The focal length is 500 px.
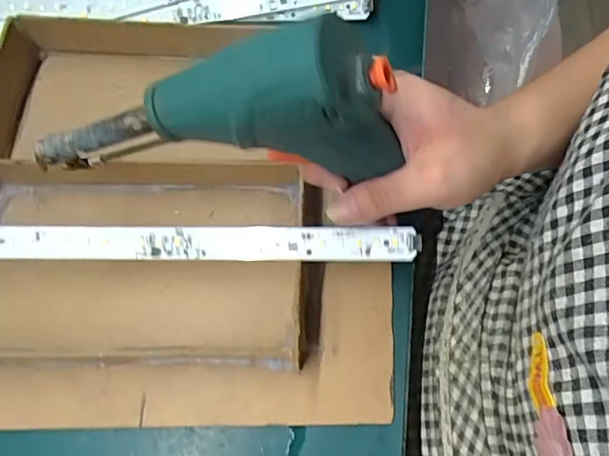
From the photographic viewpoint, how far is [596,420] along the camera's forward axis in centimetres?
18.3

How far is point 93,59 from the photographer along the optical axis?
385 mm

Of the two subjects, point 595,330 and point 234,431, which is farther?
point 234,431

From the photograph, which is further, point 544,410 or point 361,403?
point 361,403

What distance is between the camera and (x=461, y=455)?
28.9 centimetres

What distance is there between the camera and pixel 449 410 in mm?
302

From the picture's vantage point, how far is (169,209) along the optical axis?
0.338 m

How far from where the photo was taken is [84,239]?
0.966 feet

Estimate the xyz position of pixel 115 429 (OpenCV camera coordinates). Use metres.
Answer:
(-0.101, 0.110, 0.291)

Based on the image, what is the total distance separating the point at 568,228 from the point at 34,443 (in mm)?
300

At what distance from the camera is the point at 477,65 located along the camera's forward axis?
802 mm

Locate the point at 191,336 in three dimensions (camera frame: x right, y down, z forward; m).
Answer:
(-0.063, 0.063, 0.302)

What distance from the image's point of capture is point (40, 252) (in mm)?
298

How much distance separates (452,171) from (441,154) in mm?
10

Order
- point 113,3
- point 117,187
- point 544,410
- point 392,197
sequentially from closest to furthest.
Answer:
point 544,410 → point 392,197 → point 117,187 → point 113,3

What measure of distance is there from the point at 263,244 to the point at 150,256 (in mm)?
63

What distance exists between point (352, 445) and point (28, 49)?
343 mm

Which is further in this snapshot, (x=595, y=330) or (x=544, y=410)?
(x=544, y=410)

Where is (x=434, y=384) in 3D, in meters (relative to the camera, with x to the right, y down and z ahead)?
(0.084, 0.100, 0.314)

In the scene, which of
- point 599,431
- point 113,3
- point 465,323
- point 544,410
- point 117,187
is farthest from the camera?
point 113,3

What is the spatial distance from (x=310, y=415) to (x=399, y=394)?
0.170 feet

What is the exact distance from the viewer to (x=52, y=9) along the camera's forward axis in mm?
403

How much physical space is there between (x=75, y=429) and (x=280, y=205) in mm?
170
